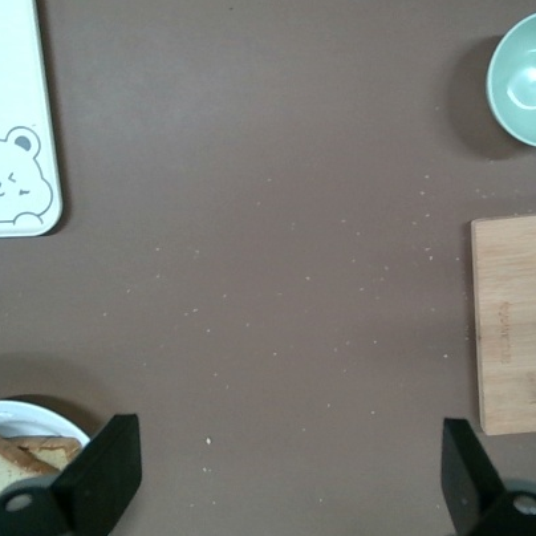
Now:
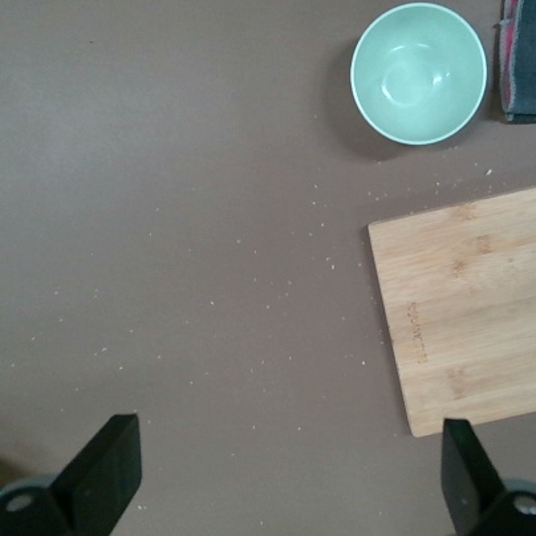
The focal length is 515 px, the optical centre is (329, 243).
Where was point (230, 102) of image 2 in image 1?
[356, 84]
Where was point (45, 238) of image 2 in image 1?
[156, 194]
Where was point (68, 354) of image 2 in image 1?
[159, 311]
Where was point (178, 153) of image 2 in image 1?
[298, 127]
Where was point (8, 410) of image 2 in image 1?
[93, 357]
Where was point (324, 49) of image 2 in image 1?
[455, 44]
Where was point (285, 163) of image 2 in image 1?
[401, 151]
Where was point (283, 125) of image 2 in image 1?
[404, 113]
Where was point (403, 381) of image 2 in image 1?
[484, 378]
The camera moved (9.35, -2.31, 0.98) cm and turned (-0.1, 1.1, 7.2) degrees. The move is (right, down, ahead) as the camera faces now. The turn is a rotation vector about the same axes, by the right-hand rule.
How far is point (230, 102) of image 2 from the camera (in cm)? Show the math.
Match in image 1: (356, 84)
Lens distortion: small
Corrected for the turn = (356, 84) rotated by (0.1, -1.1, -7.2) degrees = (326, 82)
Shift in x = 326 - 230 = 96 px
Pixels from centre = 326 - 329 = -3 px
Depth = (focal length * move right - pixels from centre * move ahead) / shift = (515 * 9.35 - (-3) * 0.98) / 96 = (4815.25 - (-2.94)) / 96 = 4818.19 / 96 = 50.2 cm
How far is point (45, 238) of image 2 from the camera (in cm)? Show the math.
Match in image 1: (156, 194)
Lens distortion: small
Corrected for the turn = (156, 194) rotated by (0.1, -1.1, -7.2) degrees = (140, 216)
Shift in x = 140 - 45 = 95 px
Pixels from centre = 140 - 329 = -189 px
Depth = (focal length * move right - pixels from centre * move ahead) / shift = (515 * 9.35 - (-189) * 0.98) / 95 = (4815.25 - (-185.22)) / 95 = 5000.47 / 95 = 52.6 cm
